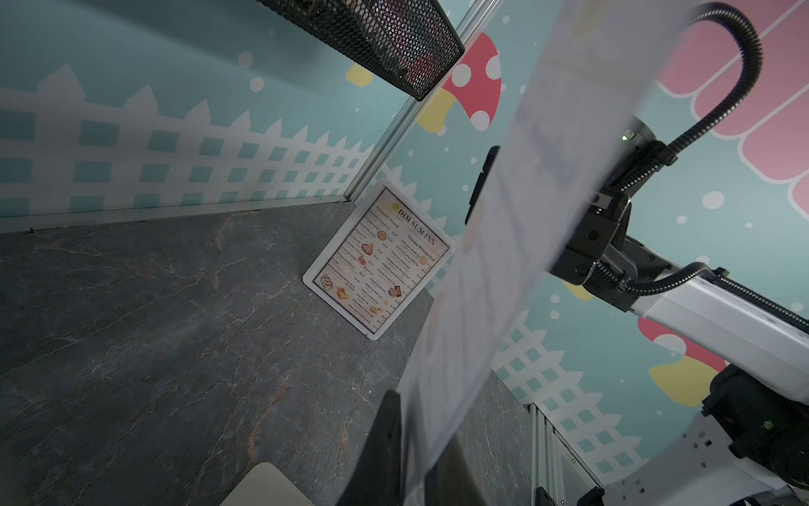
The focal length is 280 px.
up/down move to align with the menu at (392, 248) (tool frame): down by 12.8 centimetres
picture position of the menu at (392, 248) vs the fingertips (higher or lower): higher
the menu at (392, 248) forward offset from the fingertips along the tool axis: 35.5 centimetres
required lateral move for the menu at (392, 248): left
